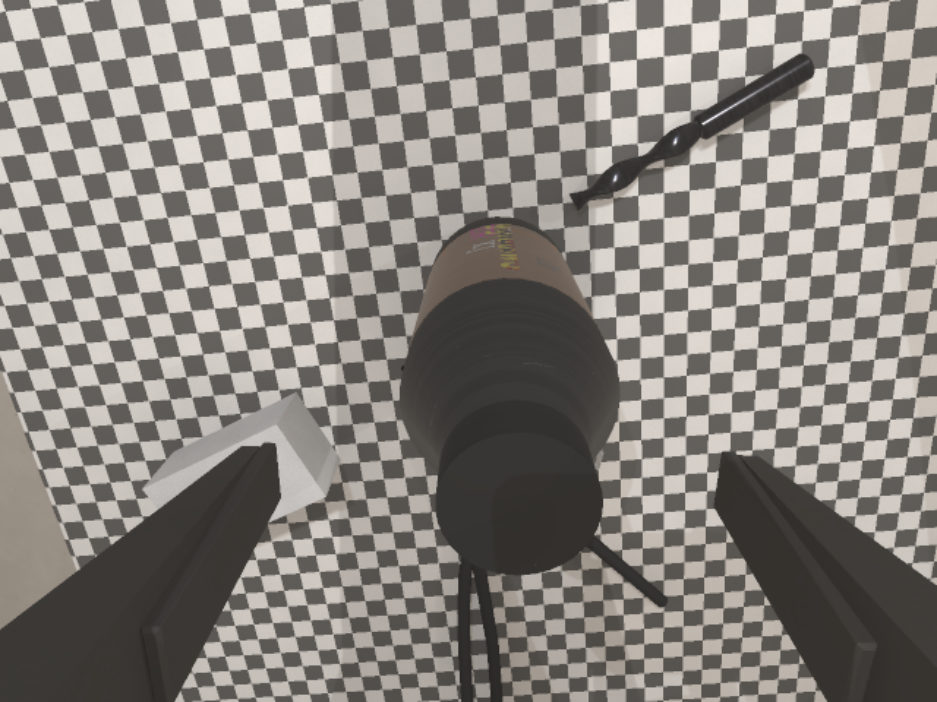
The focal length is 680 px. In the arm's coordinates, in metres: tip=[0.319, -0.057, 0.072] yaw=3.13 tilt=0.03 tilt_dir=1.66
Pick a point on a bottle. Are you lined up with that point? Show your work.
Bottle: pixel (510, 392)
Going straight down, the gripper lands at: (495, 449)
Gap right in the picture ≈ 0.003 m
Gap up in the picture ≈ 0.002 m
Picture right, in the arm's axes = (cos(yaw), sin(yaw)) = (cos(3.13), sin(3.13)) = (-1.000, 0.012)
Picture up, in the arm's axes = (-sin(yaw), cos(yaw)) = (-0.012, -1.000)
Move = gap right × picture right + gap up × picture up = 0.003 × (-1.000, 0.012) + 0.002 × (-0.012, -1.000) = (-0.003, -0.002) m
New position = tip + move = (0.319, -0.057) + (-0.003, -0.002) = (0.316, -0.059) m
Length of the move = √((-0.003)² + (-0.002)²) = 0.004 m
Lined up (within 0.02 m)? 0.004 < 0.02, so yes
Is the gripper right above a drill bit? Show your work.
Drill bit: pixel (703, 126)
Going straight down, the gripper lands at: (495, 449)
Gap right in the picture ≈ 0.070 m
Gap up in the picture ≈ 0.047 m
Picture right, in the arm's axes = (cos(yaw), sin(yaw)) = (cos(3.13), sin(3.13)) = (-1.000, 0.012)
Picture up, in the arm's axes = (-sin(yaw), cos(yaw)) = (-0.012, -1.000)
Move = gap right × picture right + gap up × picture up = 0.070 × (-1.000, 0.012) + 0.047 × (-0.012, -1.000) = (-0.071, -0.046) m
New position = tip + move = (0.319, -0.057) + (-0.071, -0.046) = (0.248, -0.103) m
Length of the move = √((-0.071)² + (-0.046)²) = 0.085 m
Lined up (within 0.02 m)? 0.085 ≥ 0.02, so no
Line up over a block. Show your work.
Block: pixel (268, 423)
Going straight down, the gripper lands at: (495, 449)
Gap right in the picture ≈ -0.081 m
Gap up in the picture ≈ -0.060 m, ignoring height (the point only appears above the landing spot because of the viewpoint)
Picture right, in the arm's axes = (cos(yaw), sin(yaw)) = (cos(3.13), sin(3.13)) = (-1.000, 0.012)
Picture up, in the arm's axes = (-sin(yaw), cos(yaw)) = (-0.012, -1.000)
Move = gap right × picture right + gap up × picture up = -0.081 × (-1.000, 0.012) + (-0.060) × (-0.012, -1.000) = (0.082, 0.059) m
New position = tip + move = (0.319, -0.057) + (0.082, 0.059) = (0.401, 0.002) m
Length of the move = √(0.082² + 0.059²) = 0.101 m
Lined up to begin with (within 0.02 m)? 0.101 ≥ 0.02, so no
